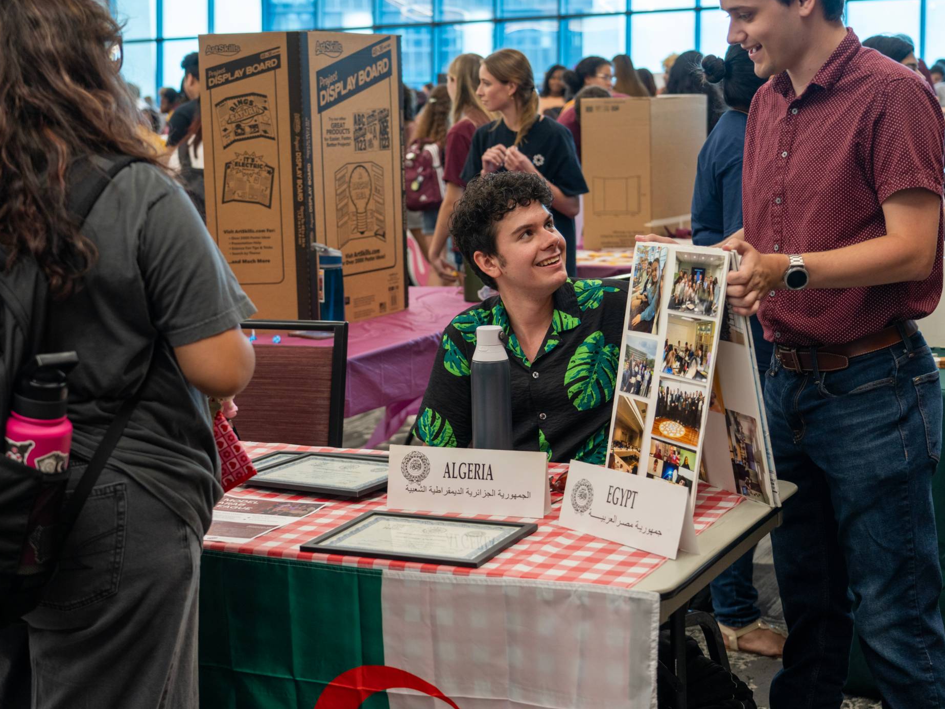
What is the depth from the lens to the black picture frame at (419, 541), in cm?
152.1
